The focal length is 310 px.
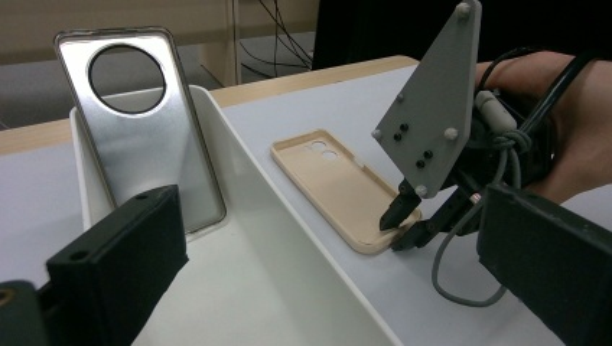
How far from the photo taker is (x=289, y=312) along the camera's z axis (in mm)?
210

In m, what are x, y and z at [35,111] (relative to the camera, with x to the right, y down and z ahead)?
(-1.367, -0.311, 1.575)

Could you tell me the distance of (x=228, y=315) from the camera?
21.0 cm

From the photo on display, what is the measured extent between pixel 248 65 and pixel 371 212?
2.02 m

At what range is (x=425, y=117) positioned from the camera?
0.548 ft

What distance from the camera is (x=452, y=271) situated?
0.26m

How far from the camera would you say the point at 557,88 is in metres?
0.16

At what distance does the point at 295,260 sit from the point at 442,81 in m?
0.12

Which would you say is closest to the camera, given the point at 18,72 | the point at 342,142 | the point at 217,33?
the point at 342,142

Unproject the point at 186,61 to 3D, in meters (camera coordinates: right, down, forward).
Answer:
(-0.815, -0.775, 2.160)

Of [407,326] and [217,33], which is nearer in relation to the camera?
[407,326]

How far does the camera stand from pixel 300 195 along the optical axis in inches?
12.22

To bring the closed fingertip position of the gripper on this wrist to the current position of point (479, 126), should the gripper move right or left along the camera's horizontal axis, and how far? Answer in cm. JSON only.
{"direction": "right", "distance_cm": 8.4}

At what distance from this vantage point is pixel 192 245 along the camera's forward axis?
24.9 cm

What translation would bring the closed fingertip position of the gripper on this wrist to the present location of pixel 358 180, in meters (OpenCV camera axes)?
(0.047, 0.002, 0.220)

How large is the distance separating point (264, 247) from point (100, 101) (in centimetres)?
15.6

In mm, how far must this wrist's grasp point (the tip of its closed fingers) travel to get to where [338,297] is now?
59

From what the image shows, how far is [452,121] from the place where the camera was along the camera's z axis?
154 mm

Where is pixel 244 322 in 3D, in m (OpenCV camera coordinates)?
(-0.040, 0.100, 0.207)

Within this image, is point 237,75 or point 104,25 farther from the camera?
point 237,75

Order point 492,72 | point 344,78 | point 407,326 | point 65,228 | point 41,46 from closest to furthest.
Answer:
point 492,72, point 407,326, point 65,228, point 344,78, point 41,46

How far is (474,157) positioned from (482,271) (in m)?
0.13

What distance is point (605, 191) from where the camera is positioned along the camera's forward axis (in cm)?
35.6

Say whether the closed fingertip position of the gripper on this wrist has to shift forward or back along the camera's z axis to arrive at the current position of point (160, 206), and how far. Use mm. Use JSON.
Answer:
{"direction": "back", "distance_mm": 32}

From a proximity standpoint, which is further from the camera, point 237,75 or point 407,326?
point 237,75

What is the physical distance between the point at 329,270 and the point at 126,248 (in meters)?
0.10

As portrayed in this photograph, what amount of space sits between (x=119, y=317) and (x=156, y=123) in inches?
7.98
